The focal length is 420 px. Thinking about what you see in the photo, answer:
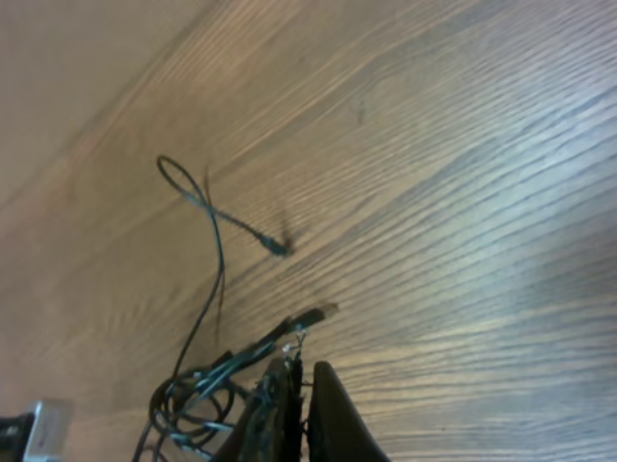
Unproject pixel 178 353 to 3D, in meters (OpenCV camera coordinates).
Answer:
(-0.150, 0.141, 0.479)

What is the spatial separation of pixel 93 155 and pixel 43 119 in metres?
0.071

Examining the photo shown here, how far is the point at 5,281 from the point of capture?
2.337 feet

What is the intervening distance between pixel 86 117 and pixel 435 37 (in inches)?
18.01

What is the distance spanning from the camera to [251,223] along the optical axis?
412mm

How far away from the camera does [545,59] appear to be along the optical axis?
0.271 m

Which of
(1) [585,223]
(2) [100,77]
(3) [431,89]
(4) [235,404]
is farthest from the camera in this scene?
(2) [100,77]

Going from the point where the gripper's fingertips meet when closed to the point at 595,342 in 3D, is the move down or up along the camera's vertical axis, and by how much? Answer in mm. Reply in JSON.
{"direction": "down", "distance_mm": 37}

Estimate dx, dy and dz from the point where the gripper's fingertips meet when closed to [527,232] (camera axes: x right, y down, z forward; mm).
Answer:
(149, -33, 187)

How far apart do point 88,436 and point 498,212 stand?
0.622 metres

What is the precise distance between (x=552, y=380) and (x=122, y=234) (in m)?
0.478

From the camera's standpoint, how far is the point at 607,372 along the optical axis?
26.1cm

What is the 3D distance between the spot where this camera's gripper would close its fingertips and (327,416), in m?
0.029

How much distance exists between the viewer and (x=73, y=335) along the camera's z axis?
60.1cm

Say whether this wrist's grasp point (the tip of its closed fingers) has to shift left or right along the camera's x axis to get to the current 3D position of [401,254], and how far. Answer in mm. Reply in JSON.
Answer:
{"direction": "right", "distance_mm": 74}

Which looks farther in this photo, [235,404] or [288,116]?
[235,404]

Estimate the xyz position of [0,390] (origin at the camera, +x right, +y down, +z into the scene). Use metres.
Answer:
(-0.551, 0.287, 0.743)

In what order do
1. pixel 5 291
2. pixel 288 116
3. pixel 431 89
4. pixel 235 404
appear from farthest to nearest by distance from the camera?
pixel 5 291, pixel 235 404, pixel 288 116, pixel 431 89

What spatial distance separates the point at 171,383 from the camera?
0.481 m

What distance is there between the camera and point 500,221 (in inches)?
11.44

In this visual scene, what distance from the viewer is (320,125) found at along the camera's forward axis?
36.4 centimetres

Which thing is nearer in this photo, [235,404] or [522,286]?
[522,286]

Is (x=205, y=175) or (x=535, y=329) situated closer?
(x=535, y=329)

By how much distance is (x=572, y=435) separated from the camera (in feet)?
0.897

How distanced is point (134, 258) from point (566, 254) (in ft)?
1.498

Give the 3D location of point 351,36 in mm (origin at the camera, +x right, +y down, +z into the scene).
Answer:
(36, -162, 345)

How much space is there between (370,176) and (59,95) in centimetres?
39.7
